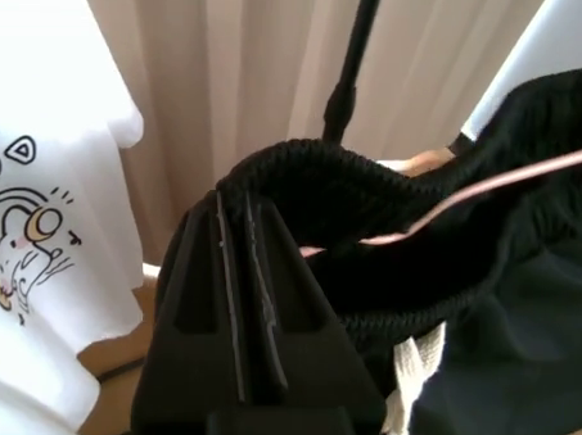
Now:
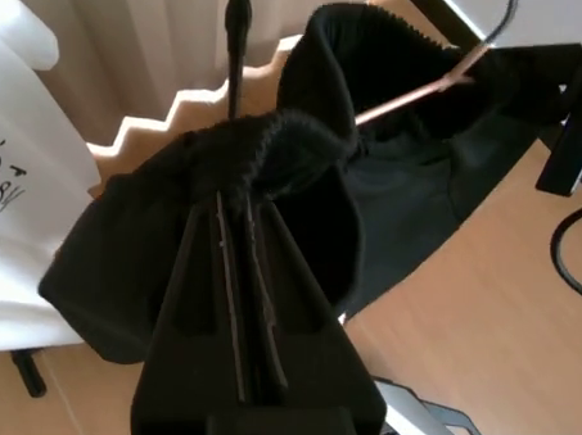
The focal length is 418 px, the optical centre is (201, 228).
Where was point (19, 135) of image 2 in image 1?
[86, 205]
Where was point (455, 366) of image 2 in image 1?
out of view
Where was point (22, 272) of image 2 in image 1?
[48, 354]
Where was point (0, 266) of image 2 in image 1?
[29, 338]
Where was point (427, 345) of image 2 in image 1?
out of view
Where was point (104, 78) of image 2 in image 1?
[162, 190]
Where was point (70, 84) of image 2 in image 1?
[129, 188]
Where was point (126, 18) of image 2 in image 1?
[195, 136]
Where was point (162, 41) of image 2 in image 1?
[223, 164]
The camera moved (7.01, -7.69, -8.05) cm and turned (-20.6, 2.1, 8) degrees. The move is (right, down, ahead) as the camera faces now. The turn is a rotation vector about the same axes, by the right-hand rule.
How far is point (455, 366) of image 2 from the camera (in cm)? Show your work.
Same point in image 1: out of view, so can't triangulate
Depth ≈ 112.5 cm
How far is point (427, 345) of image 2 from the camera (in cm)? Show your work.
Same point in image 1: out of view, so can't triangulate
Depth ≈ 114.6 cm
